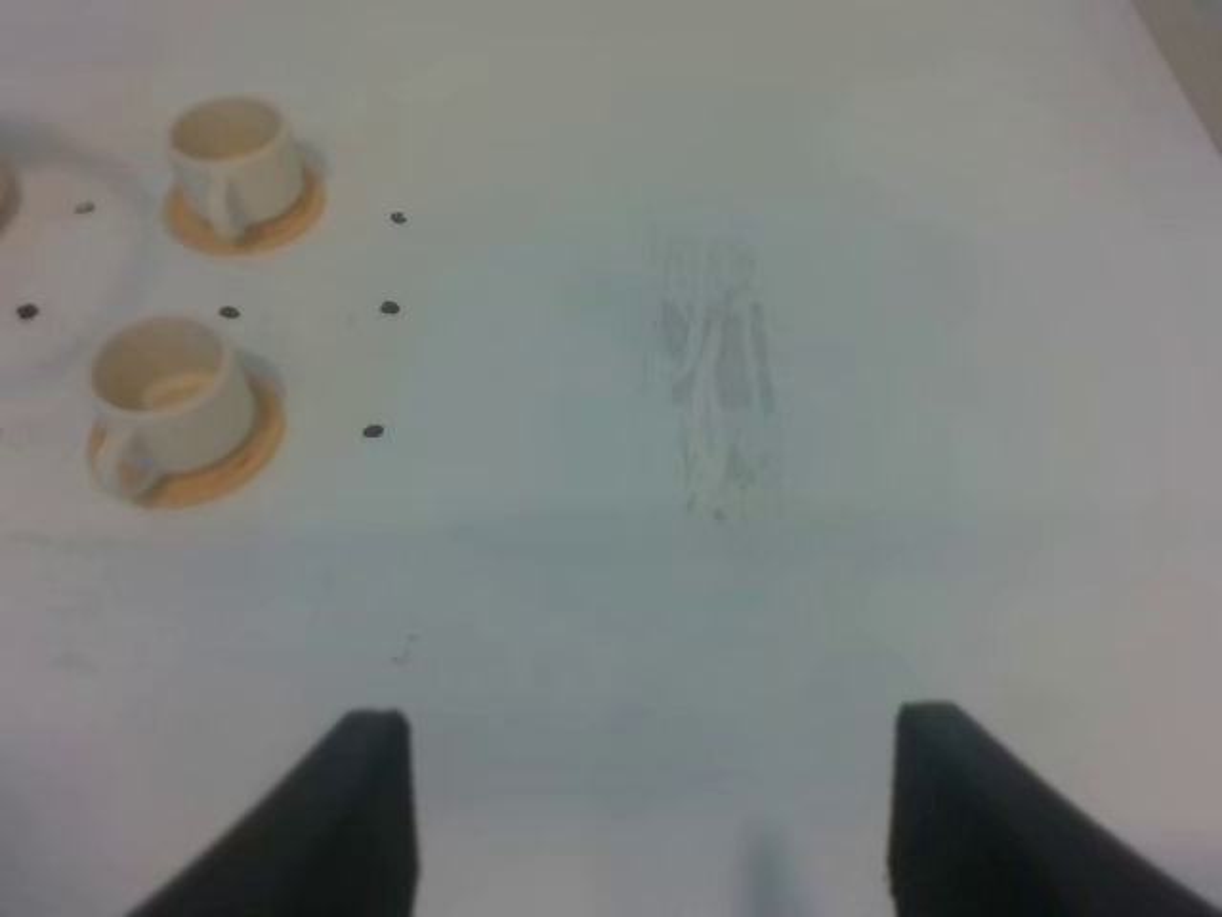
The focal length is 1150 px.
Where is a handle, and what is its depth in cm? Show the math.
Position in the image: (125, 469)
Opposite edges: (105, 438), (142, 494)
Size in pixels = √((142 − 105)² + (494 − 438)²) = 67 px
True size ≈ 2.5 cm
Distance = focal length × true size / size in pixels = 1150 × 2.5 / 67 = 42.9 cm
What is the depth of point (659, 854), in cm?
35.2
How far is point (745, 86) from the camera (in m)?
0.613
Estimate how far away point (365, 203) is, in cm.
55.6
